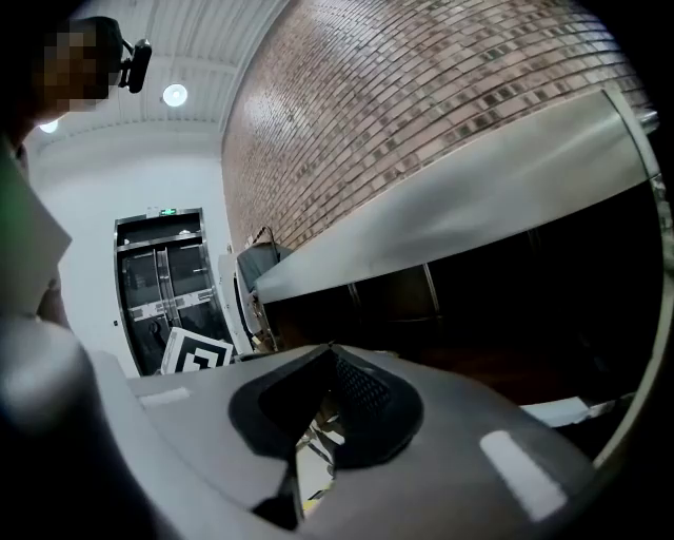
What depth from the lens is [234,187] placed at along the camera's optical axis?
7.654 ft

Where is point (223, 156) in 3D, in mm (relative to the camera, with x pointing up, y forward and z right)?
(2615, 2910, -2634)

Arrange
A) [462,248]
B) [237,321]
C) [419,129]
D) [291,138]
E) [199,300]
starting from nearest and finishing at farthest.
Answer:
1. [462,248]
2. [419,129]
3. [291,138]
4. [237,321]
5. [199,300]

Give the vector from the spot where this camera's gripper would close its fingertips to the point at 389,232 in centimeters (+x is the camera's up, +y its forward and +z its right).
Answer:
(8.6, 4.6, 6.2)

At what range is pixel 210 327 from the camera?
8.280ft

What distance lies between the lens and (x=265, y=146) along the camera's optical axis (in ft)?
4.331

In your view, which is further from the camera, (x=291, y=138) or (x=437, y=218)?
(x=291, y=138)

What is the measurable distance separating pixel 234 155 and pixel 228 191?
817 millimetres

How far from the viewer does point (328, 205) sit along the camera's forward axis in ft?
2.959

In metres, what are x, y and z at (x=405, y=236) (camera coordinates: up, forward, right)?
(0.028, 0.141, 0.068)

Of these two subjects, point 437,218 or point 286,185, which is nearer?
point 437,218

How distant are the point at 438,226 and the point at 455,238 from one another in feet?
0.058

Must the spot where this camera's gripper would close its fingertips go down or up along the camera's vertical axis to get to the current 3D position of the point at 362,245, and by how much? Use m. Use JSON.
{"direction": "up", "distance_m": 0.076}

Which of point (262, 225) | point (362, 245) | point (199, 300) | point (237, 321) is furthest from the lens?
point (199, 300)

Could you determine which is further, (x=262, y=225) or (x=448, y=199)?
(x=262, y=225)

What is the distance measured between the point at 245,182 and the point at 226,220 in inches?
67.73

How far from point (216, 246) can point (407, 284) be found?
355.9 centimetres

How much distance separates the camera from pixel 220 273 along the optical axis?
219.6 centimetres

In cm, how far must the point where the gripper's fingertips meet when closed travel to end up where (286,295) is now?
25.3

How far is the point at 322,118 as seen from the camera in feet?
2.544

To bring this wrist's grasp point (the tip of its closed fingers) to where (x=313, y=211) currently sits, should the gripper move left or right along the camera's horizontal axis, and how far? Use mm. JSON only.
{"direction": "left", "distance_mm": 128}

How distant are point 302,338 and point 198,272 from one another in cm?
334.0

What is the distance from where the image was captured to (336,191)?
2.743 ft

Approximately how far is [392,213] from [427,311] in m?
0.528

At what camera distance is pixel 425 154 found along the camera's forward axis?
0.486m

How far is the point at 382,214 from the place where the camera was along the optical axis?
0.503 ft

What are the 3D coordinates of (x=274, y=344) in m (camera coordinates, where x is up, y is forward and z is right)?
(-0.256, 0.472, -0.195)
